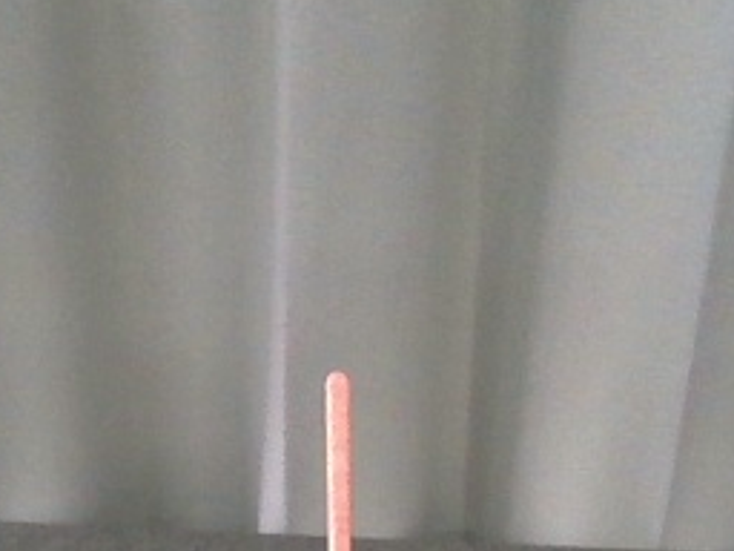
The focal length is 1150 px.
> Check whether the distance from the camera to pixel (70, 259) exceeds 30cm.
Yep.
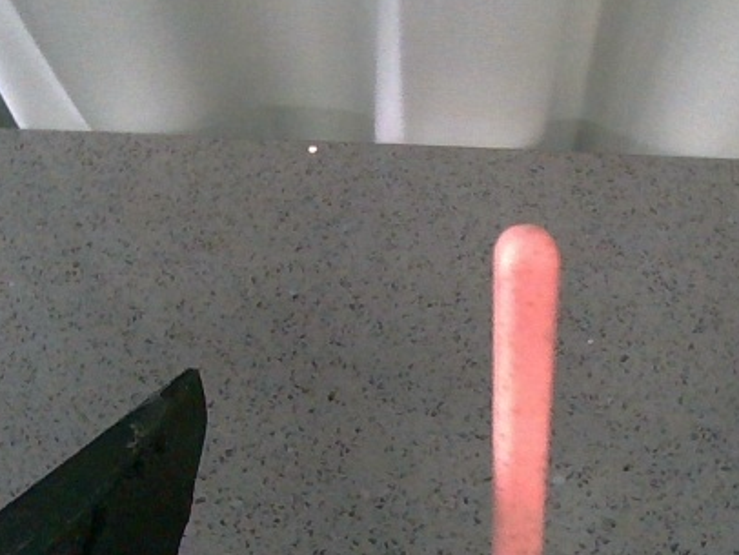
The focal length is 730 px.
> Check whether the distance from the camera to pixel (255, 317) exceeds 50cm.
Nope.
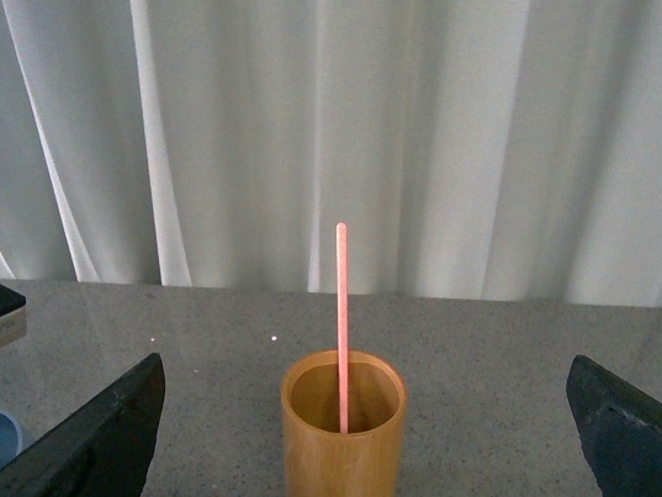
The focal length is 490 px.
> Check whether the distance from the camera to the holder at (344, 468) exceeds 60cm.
Nope.
